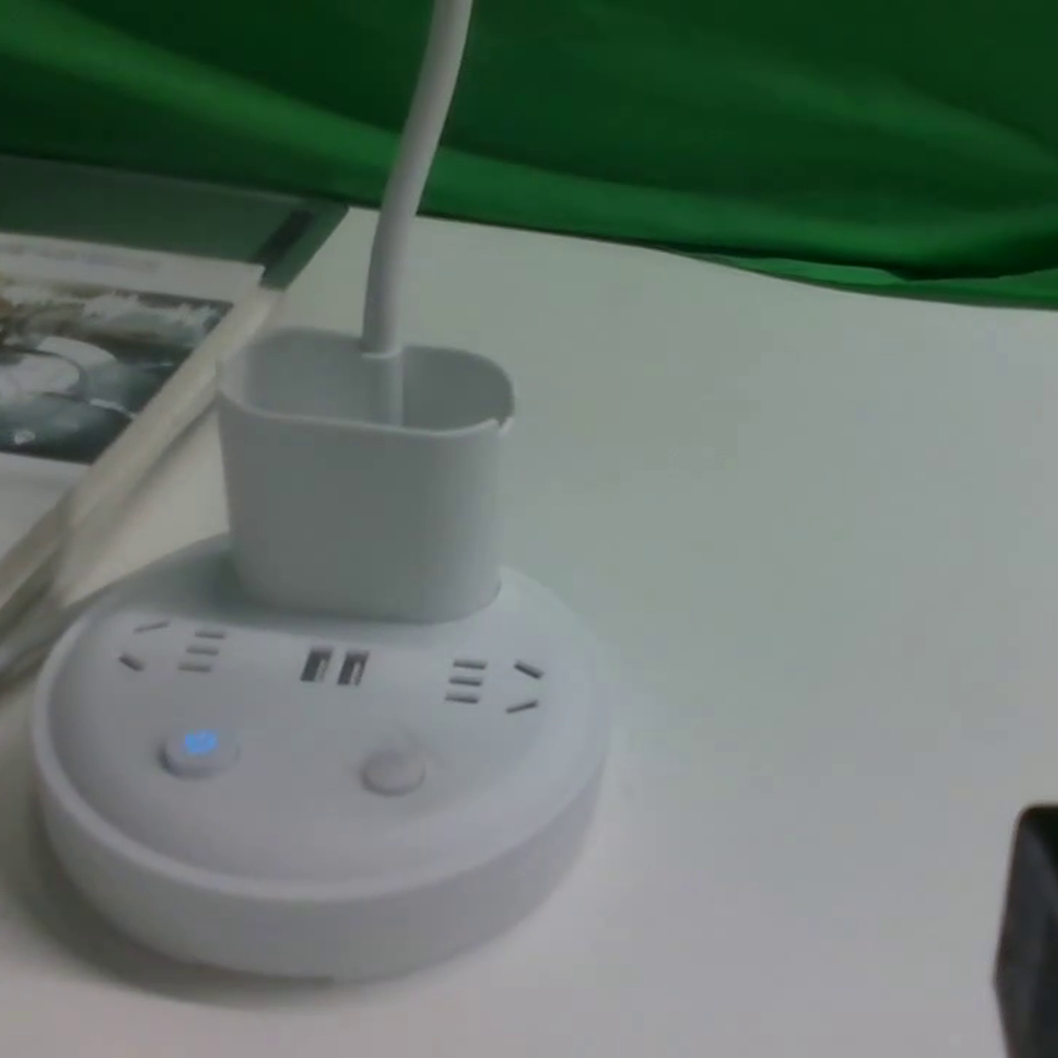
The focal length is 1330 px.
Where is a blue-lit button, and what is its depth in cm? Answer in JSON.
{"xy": [202, 747], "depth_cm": 29.1}
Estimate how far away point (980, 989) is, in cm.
30.0
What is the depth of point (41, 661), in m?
0.347
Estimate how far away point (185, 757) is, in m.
0.287
